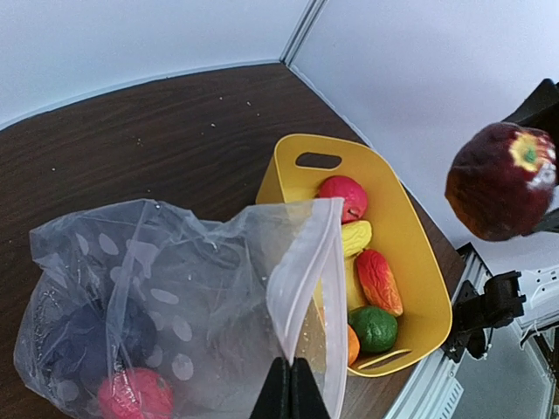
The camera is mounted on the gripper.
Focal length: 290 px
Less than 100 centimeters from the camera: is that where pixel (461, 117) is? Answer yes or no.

yes

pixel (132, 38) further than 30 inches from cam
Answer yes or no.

no

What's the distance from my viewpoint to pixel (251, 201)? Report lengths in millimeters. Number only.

444

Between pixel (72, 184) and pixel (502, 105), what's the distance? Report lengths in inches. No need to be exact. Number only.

30

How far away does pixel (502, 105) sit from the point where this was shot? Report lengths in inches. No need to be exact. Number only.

18

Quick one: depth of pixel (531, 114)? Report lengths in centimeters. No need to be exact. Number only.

15

